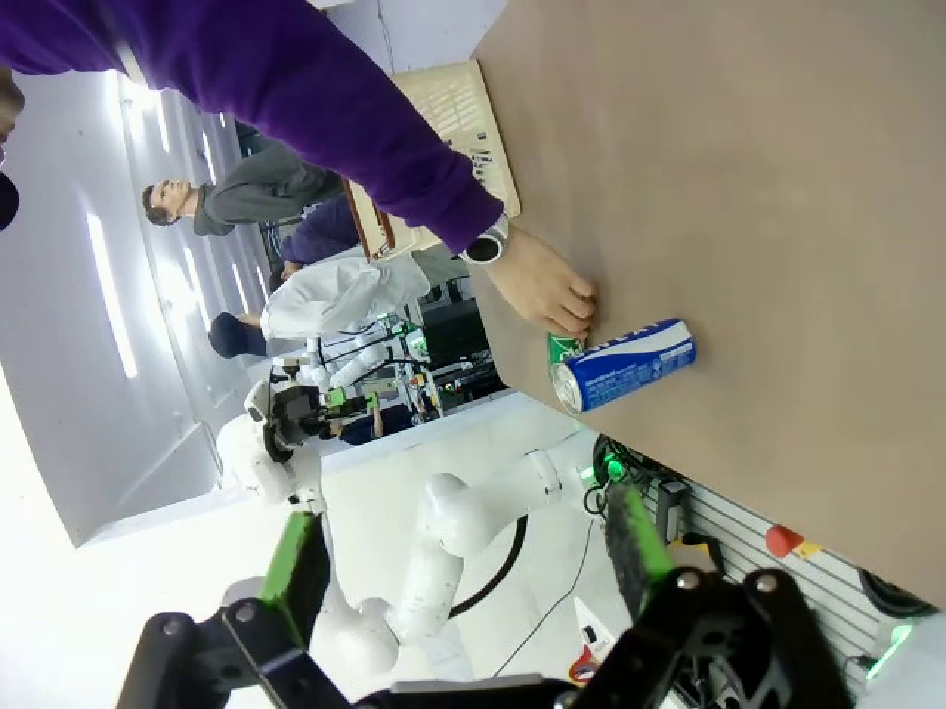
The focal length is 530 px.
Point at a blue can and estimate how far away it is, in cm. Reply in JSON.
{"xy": [623, 365], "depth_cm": 46.0}
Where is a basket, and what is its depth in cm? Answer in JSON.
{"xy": [448, 95], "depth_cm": 70.7}
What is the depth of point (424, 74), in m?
0.692
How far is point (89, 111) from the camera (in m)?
2.818
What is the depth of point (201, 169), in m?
5.159
